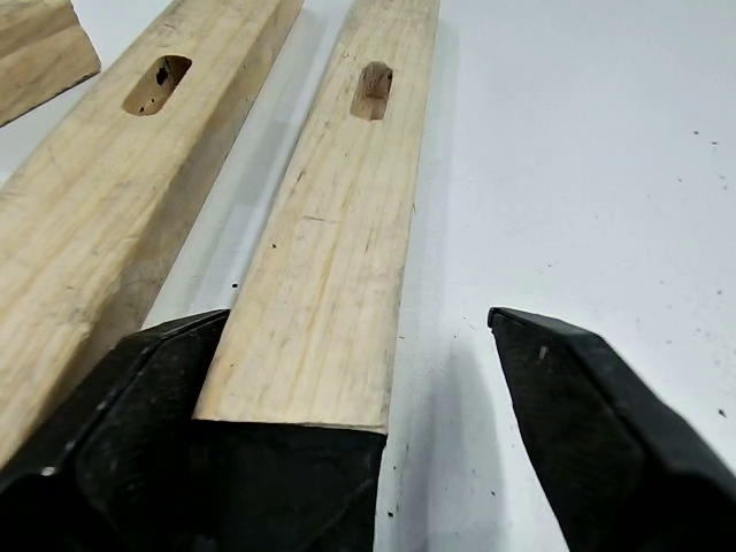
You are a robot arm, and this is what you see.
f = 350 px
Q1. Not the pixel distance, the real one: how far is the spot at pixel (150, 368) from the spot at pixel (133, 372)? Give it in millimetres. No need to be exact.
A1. 3 millimeters

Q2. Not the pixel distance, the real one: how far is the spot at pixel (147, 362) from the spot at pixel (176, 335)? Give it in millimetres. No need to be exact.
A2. 9 millimeters

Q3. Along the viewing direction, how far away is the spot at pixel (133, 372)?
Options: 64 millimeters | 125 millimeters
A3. 64 millimeters

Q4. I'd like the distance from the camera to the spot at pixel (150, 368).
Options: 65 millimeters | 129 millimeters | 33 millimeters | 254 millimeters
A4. 65 millimeters

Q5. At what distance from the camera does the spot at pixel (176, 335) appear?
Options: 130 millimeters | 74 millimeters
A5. 74 millimeters

